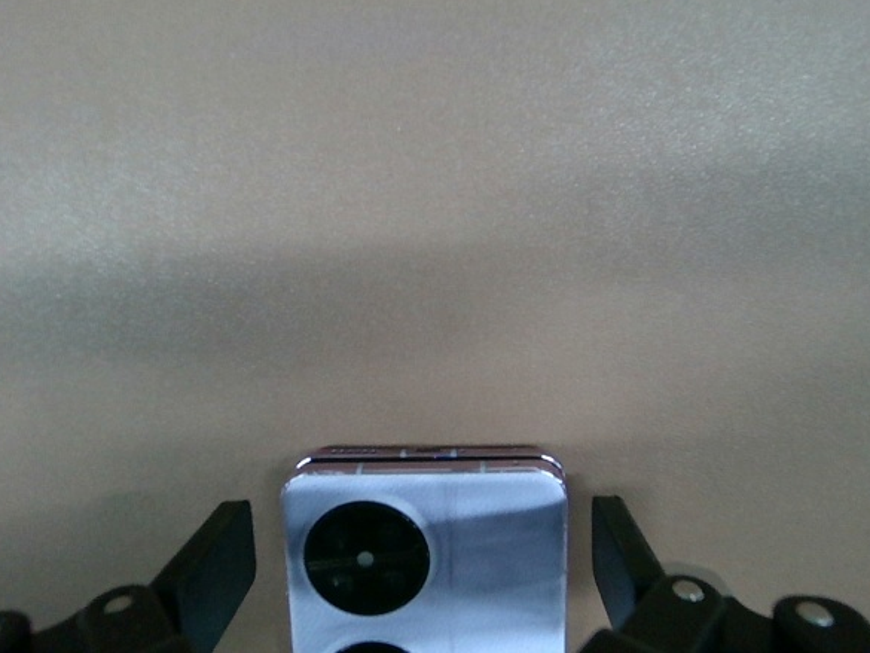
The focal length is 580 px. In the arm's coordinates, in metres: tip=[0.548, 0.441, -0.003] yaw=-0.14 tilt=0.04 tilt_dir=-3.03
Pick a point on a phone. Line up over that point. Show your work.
Phone: at (426, 549)
Where the gripper would land: (423, 507)
Gap right in the image ~ 0.002 m
Gap up in the image ~ 0.001 m
Image right, in the arm's axes = (cos(yaw), sin(yaw)) = (cos(-0.14), sin(-0.14)) = (0.990, -0.140)
Image up, in the arm's axes = (-sin(yaw), cos(yaw)) = (0.140, 0.990)
Move = gap right * image right + gap up * image up = 0.002 * (0.990, -0.140) + 0.001 * (0.140, 0.990) = (0.002, 0.001) m
Goal = tip + move = (0.548, 0.441) + (0.002, 0.001) = (0.550, 0.442) m
Length of the move = sqrt(0.002**2 + 0.001**2) = 0.002 m
Lined up before the move (within 0.02 m)? 0.002 < 0.02, so yes
